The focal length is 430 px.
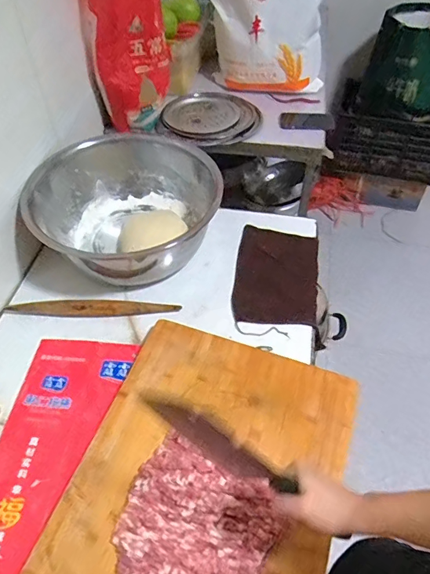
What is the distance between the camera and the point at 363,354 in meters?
1.570

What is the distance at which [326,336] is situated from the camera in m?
1.445

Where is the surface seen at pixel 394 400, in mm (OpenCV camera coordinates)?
(595, 378, 1440)

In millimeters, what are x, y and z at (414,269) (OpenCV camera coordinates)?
(886, -76, 1926)

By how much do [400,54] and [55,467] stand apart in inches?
78.67

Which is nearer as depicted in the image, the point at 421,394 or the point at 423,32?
the point at 421,394

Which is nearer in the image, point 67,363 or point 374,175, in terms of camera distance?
point 67,363

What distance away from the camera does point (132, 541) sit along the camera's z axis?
1.867ft

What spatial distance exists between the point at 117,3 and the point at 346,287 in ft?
4.249

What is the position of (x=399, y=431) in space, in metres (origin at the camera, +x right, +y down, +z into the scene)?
(0.580, 0.452, 1.363)

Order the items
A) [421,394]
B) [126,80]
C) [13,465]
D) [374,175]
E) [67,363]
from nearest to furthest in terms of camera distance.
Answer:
[13,465], [67,363], [126,80], [421,394], [374,175]

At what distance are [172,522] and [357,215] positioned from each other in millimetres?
1919

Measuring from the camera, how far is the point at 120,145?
1018mm

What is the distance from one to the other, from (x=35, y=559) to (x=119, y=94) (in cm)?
102.4

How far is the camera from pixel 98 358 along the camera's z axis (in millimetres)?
786

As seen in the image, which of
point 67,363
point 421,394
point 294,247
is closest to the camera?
point 67,363

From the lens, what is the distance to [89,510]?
605 mm

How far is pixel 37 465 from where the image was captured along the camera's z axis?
0.667 metres

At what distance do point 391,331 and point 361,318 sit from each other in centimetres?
11.9

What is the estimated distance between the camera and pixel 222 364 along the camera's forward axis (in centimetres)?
74.8

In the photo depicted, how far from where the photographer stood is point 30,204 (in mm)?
838

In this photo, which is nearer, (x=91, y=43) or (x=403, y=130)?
(x=91, y=43)

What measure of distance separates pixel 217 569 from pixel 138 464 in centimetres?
18.0
